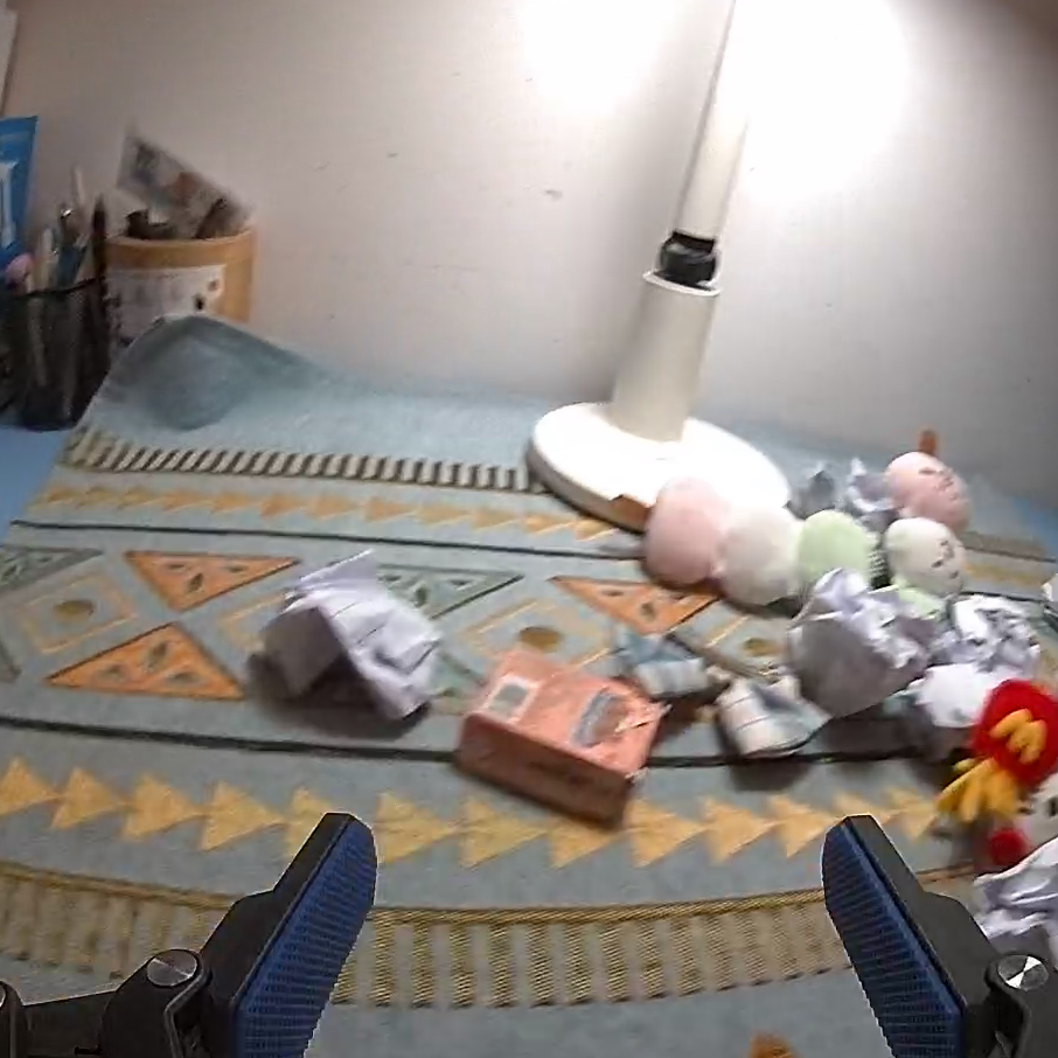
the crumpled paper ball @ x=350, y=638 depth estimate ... 22.1 centimeters.
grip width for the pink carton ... 5.8 centimeters.
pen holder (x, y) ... x=58, y=346
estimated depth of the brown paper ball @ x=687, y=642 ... No brown paper ball visible.
